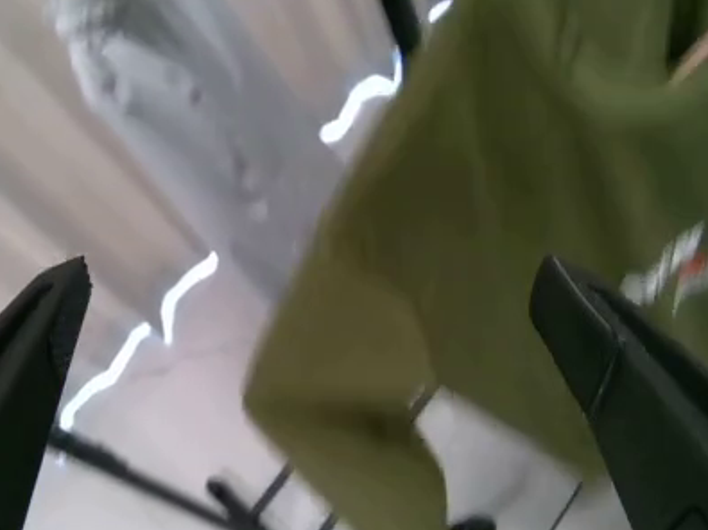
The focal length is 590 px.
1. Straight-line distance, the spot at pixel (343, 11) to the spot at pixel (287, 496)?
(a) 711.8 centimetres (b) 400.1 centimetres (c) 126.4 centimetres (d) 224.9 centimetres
(c) 126.4 centimetres
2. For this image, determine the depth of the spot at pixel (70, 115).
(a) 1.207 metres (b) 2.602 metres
(a) 1.207 metres
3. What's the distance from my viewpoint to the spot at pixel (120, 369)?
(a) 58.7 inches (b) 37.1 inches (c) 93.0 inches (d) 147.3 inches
(a) 58.7 inches
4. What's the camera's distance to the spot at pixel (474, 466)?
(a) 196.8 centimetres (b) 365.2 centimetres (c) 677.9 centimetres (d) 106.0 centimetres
(d) 106.0 centimetres
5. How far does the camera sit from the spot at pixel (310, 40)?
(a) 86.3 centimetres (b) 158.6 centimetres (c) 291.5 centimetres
(b) 158.6 centimetres
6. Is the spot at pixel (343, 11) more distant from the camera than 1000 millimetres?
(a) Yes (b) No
(a) Yes
